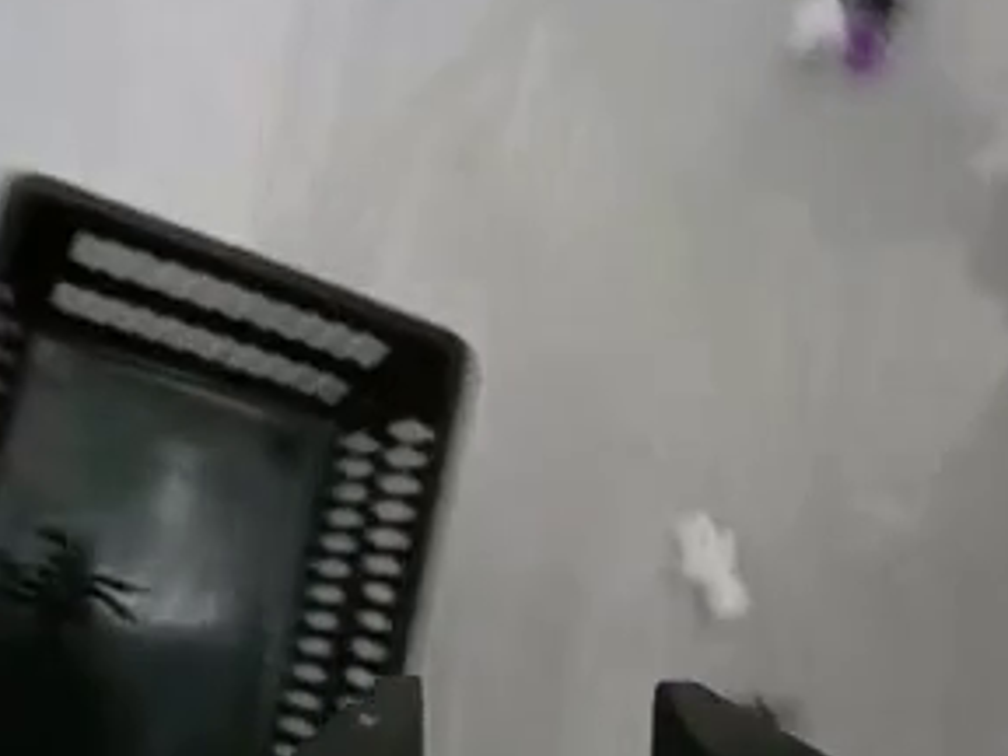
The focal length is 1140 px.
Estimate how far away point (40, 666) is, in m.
0.276
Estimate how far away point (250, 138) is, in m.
0.315
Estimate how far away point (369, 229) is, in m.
0.328
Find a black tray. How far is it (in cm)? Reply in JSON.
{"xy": [145, 596], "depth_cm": 28.9}
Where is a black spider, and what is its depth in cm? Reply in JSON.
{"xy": [54, 579], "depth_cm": 27.9}
